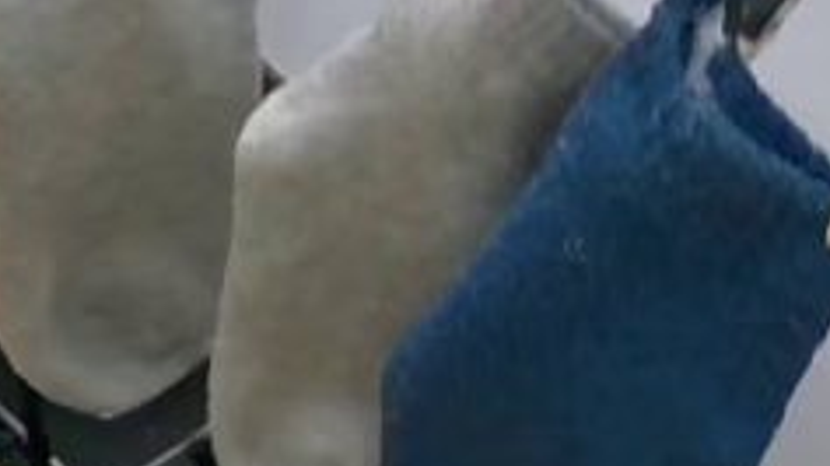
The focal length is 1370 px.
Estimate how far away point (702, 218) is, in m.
0.284
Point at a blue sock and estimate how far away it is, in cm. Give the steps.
Location: (586, 404)
Edge pixels: (505, 220), (775, 422)
Span in pixels = sqrt((775 - 505)**2 + (422 - 220)**2) = 337 px
Physical span ~ 7.7 cm
Depth = focal length * physical span / span in pixels = 1370 * 7.7 / 337 = 31.3 cm
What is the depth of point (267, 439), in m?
0.387
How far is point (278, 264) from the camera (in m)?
0.348
